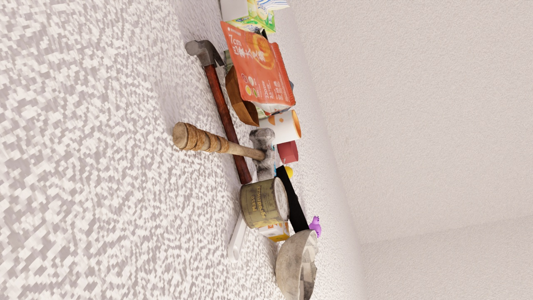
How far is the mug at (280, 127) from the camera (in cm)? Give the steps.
Endpoints: (259, 127), (297, 116)
Physical size ≈ 11.0 cm
Size in the image = √((297 − 259)² + (127 − 116)²) = 40 px
Focal length ≈ 380 px
Distance from the camera = focal length × physical size ÷ size in the image = 380 × 11.0 ÷ 40 = 104.5 cm
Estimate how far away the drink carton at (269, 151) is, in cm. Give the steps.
Endpoints: (265, 127), (266, 179)
Physical size ≈ 13.1 cm
Size in the image = √((266 − 265)² + (179 − 127)²) = 52 px
Distance from the camera = focal length × physical size ÷ size in the image = 380 × 13.1 ÷ 52 = 95.7 cm
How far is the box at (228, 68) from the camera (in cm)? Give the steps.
Endpoints: (223, 52), (263, 118)
Physical size ≈ 19.6 cm
Size in the image = √((263 − 223)² + (118 − 52)²) = 77 px
Distance from the camera = focal length × physical size ÷ size in the image = 380 × 19.6 ÷ 77 = 96.7 cm
